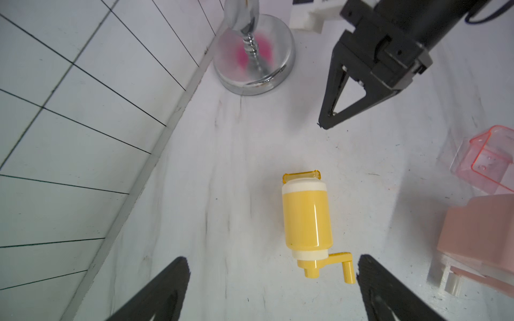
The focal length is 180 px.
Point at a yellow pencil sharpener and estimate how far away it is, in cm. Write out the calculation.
Pixel: (309, 241)
Edge pixels: (285, 241), (330, 224)
Size in the image = √((330 - 285)² + (241 - 224)²) = 48 px
Real size ≈ 4.5 cm
Depth = focal length · real size / size in the image = 180 · 4.5 / 48 = 16.9 cm
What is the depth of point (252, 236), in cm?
24.5
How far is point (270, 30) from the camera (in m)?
0.305
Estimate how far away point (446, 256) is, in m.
0.205
